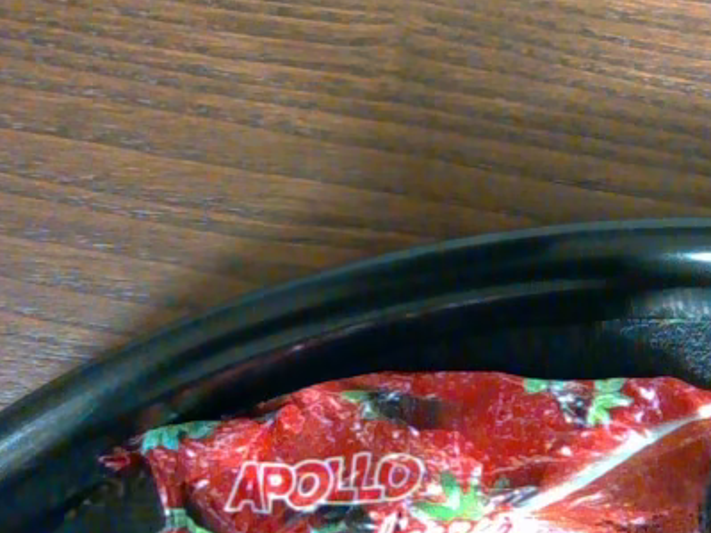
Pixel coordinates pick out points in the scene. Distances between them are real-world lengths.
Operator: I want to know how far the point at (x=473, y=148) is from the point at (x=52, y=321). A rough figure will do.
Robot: approx. 8 centimeters
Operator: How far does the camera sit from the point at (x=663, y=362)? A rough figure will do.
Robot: approx. 9 centimeters
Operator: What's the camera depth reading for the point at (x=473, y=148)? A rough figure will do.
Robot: approx. 10 centimeters
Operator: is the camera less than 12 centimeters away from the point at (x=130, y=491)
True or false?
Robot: true
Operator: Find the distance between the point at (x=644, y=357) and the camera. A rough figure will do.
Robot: approx. 9 centimeters
